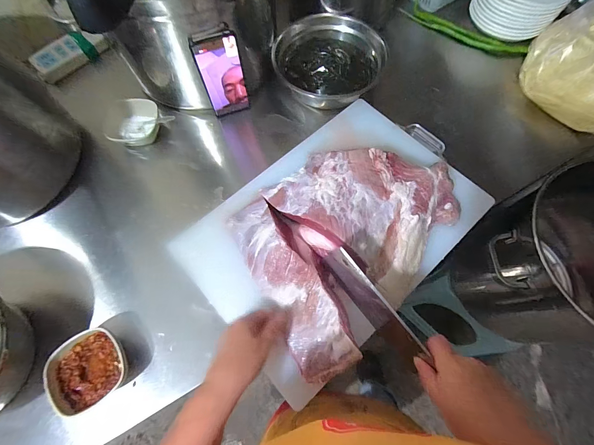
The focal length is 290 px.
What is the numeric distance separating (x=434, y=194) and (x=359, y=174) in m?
0.121

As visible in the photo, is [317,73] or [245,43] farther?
[317,73]

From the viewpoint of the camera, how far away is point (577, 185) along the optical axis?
76.2 cm

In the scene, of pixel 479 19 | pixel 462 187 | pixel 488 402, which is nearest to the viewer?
pixel 488 402

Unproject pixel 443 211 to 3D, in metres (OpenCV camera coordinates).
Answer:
(0.235, -0.018, 0.463)

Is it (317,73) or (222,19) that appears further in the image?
(317,73)

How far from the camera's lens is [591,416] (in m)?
1.054

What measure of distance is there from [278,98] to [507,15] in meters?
0.513

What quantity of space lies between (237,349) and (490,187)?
722mm

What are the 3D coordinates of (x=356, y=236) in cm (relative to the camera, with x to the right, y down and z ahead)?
(8.3, 1.9, 40.5)

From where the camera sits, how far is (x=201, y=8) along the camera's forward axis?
475 mm

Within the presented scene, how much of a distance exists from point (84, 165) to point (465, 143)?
90.0cm

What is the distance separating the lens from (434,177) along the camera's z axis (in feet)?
1.440

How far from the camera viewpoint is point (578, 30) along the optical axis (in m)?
0.518

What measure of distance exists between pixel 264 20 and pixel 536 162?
2.105ft

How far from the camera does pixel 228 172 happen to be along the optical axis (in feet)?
2.695

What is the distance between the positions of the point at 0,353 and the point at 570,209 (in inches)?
47.82

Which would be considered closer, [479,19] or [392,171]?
[392,171]

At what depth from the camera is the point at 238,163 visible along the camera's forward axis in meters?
0.697

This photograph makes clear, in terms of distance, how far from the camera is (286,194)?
48.0 cm

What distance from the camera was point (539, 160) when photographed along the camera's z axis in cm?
62.3

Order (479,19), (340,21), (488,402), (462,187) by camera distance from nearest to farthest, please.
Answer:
(488,402), (462,187), (340,21), (479,19)

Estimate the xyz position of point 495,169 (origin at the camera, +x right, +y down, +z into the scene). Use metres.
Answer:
(0.489, -0.132, 0.710)
